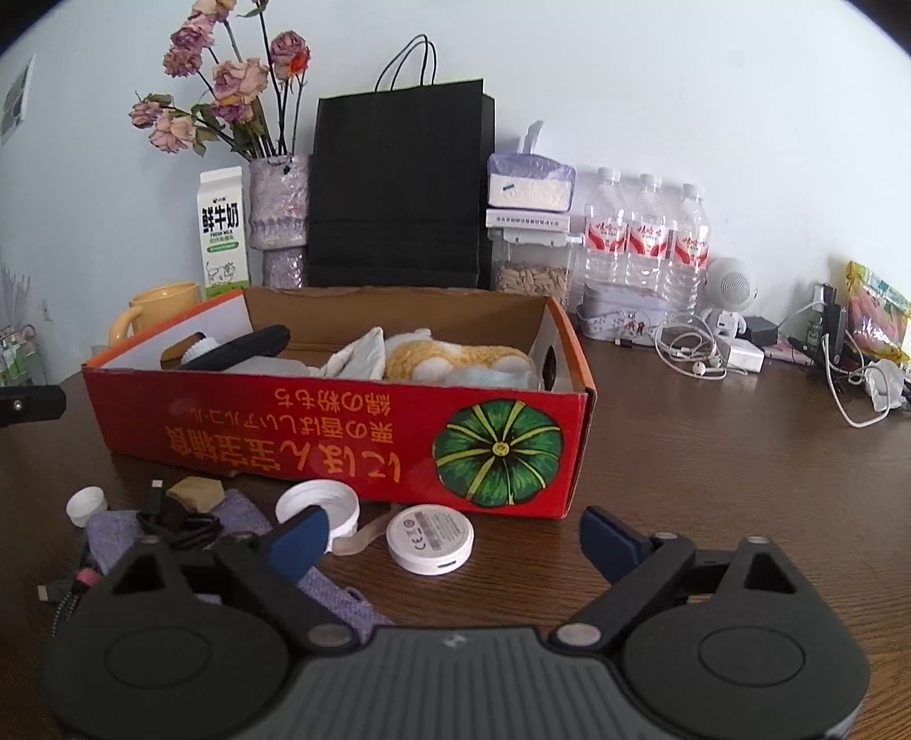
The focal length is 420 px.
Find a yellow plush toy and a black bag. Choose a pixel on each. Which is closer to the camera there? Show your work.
Yellow plush toy: at (415, 358), depth ≈ 25.1 cm
Black bag: at (399, 160), depth ≈ 49.1 cm
Depths: 25.1 < 49.1
Closer to the camera: yellow plush toy
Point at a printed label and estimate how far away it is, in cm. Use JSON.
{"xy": [647, 240], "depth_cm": 51.2}
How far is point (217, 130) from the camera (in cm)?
49.0
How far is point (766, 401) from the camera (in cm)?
36.8
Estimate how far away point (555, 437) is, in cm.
18.5
